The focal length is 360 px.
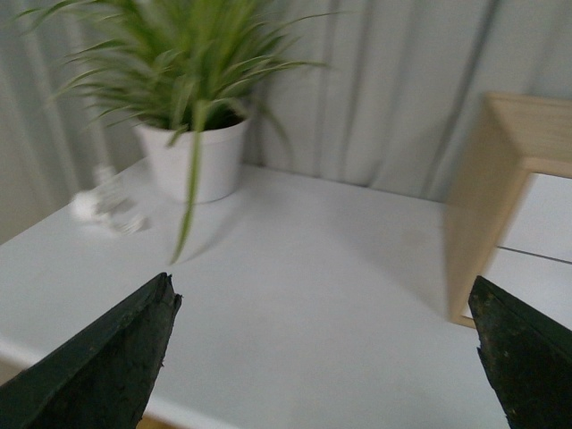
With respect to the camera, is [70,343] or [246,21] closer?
[70,343]

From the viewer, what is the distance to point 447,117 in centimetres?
57.3

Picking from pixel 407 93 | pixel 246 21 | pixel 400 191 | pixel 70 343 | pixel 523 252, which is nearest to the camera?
pixel 70 343

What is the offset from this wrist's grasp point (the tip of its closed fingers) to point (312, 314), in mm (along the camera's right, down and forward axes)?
(22, 96, 332)

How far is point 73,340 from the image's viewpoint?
7.0cm

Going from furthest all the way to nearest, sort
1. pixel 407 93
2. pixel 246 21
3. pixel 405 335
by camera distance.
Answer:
pixel 407 93 > pixel 246 21 > pixel 405 335

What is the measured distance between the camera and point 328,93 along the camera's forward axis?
61.6cm

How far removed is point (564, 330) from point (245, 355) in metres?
0.346

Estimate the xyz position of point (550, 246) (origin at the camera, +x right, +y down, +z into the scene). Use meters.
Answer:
(0.256, 0.026, 0.342)

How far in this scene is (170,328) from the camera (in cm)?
9.5

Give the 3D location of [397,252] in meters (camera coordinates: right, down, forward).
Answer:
(0.169, 0.050, 0.540)

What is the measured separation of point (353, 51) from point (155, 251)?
1.417ft

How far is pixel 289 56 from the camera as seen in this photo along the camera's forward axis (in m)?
0.595

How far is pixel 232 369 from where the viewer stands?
36.8 cm

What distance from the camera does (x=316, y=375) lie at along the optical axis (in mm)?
365

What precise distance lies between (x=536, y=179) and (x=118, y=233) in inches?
21.10

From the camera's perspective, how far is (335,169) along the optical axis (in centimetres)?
70.7

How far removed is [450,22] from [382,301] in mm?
402

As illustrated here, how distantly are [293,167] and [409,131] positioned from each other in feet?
0.784

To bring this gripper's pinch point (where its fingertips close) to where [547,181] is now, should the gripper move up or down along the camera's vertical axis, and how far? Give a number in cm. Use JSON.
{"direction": "up", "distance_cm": 5.2}

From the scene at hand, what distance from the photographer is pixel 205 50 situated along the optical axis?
479mm

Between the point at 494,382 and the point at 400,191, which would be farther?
the point at 400,191

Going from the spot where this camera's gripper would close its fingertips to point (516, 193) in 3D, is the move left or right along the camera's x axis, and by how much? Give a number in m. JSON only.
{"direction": "right", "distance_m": 0.203}

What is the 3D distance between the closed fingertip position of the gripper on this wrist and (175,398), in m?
0.304

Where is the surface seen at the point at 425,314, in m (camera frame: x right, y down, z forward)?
(0.172, 0.116, 0.436)

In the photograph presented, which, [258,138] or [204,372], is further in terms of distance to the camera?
[258,138]

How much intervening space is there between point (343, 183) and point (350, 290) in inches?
11.65
